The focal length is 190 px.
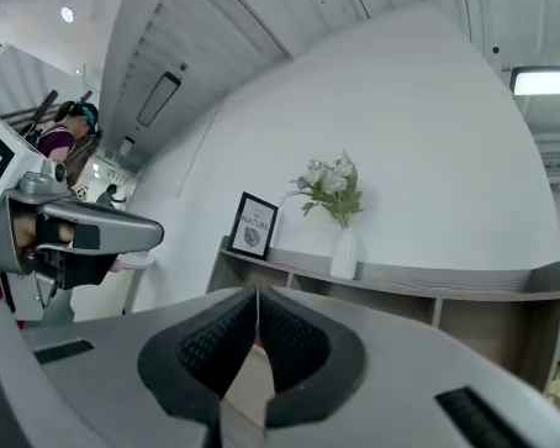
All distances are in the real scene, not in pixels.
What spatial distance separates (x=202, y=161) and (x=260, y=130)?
680 mm

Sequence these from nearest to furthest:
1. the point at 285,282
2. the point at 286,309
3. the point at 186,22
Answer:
the point at 286,309 < the point at 285,282 < the point at 186,22

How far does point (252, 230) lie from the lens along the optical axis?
0.645 meters

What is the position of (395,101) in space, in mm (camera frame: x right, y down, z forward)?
(471, -454, 584)

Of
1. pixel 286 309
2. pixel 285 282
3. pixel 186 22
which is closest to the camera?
pixel 286 309

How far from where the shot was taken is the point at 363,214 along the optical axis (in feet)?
1.827

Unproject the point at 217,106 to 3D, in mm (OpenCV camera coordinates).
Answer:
(-714, -1363, 1822)

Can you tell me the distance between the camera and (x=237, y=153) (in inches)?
44.31

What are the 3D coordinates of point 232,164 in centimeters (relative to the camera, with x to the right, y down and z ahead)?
(-30.0, -37.4, 111.5)

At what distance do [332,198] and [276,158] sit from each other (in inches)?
19.19

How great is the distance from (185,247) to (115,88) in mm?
2714

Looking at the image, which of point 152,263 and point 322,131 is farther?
point 152,263

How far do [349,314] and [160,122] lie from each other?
3.353 m

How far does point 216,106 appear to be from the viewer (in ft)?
6.103

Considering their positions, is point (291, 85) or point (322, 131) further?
point (291, 85)

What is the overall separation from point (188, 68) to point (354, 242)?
7.487ft

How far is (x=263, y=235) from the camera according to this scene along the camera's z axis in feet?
2.215

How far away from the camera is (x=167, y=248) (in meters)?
1.289

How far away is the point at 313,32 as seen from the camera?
0.979 m

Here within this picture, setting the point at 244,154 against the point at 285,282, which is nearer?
the point at 285,282

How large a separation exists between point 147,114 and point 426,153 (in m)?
2.808

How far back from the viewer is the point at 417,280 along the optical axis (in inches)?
16.43

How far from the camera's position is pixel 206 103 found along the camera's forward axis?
190.4cm
